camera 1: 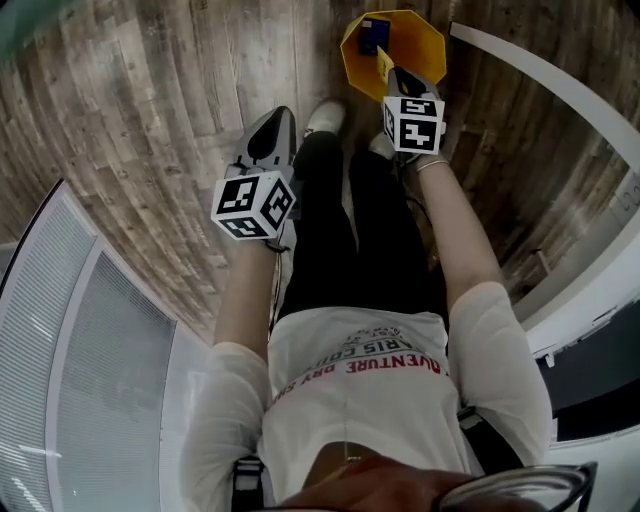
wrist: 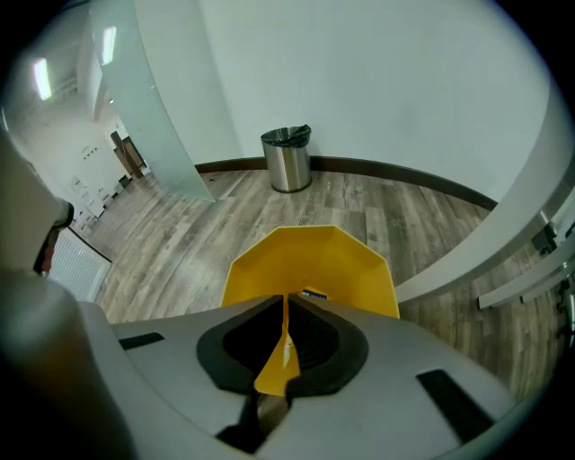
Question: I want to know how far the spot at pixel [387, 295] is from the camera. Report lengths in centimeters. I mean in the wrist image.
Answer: 14.1 cm

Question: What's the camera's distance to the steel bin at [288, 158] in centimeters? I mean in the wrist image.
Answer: 59.5 cm

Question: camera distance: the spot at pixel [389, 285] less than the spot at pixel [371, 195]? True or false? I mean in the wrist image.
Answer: true

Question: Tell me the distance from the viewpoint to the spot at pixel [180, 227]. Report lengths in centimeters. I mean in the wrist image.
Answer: 70.7 cm

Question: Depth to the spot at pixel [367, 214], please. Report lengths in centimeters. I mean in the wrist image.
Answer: 57.7 cm

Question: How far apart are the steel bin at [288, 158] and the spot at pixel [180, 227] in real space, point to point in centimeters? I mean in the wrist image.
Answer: 74.7 cm

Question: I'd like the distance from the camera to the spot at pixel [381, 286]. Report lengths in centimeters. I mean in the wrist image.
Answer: 15.8 cm

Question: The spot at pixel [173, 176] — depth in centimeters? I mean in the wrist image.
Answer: 77.8 cm

